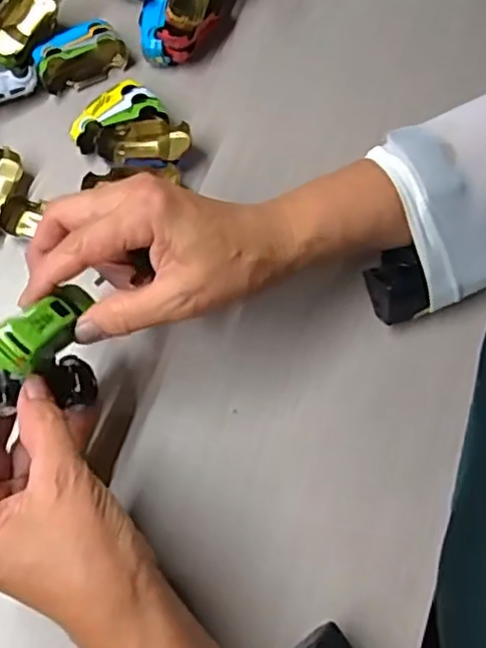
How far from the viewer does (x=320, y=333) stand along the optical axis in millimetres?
402

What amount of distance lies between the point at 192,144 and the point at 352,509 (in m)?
0.25

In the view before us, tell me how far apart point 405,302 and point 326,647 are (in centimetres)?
18.0

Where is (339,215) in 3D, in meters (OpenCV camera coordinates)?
(0.050, -0.059, 0.340)

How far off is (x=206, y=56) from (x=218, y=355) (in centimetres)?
23.0

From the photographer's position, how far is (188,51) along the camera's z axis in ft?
1.46

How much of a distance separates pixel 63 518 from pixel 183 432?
10.9cm

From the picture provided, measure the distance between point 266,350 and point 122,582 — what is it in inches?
6.32

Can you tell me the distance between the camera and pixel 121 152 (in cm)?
43.5

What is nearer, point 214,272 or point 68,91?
point 214,272

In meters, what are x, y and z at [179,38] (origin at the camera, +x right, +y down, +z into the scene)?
(-0.045, -0.203, 0.430)

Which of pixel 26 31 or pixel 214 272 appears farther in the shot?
pixel 26 31

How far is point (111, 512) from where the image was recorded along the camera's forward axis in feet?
0.98

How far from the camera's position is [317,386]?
397 millimetres

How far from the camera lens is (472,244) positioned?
37.6 centimetres

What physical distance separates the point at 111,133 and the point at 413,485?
0.29 meters

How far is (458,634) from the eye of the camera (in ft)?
0.91

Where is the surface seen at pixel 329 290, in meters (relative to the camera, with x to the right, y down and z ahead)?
(0.052, -0.023, 0.405)

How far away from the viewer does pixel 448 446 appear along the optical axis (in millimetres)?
383

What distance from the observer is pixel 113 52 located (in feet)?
1.49
